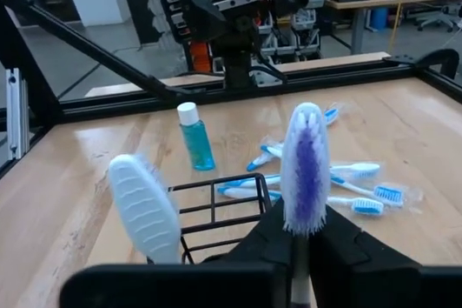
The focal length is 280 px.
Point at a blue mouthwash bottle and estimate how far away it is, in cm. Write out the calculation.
Location: (194, 130)
Edges: (185, 103), (205, 170)
Apparent size = √((205 - 185)² + (170 - 103)²) = 70 px
Real size ≈ 8.9 cm
Depth = focal length × real size / apparent size = 280 × 8.9 / 70 = 35.6 cm
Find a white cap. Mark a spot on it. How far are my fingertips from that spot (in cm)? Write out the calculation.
Where the fingertips would meet: at (297, 205), depth ≈ 10.9 cm
White cap: at (188, 113), depth ≈ 32.4 cm
Forward = object depth - fingertip depth = 32.4 - 10.9 = 21.5 cm
Right of the fingertips ≈ -10.6 cm
Down from the fingertips ≈ -6.9 cm
Straight-line distance = √(forward² + right² + down²) = √(21.5² + (-10.6)² + (-6.9)²) = 24.9 cm
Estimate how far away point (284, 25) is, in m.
2.047
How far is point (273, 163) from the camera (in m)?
0.362
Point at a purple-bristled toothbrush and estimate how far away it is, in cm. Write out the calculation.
Location: (306, 156)
Edges: (284, 207), (325, 207)
Apparent size = 325 - 284 = 41 px
Real size ≈ 1.1 cm
Depth = focal length × real size / apparent size = 280 × 1.1 / 41 = 7.5 cm
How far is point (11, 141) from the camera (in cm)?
43.5
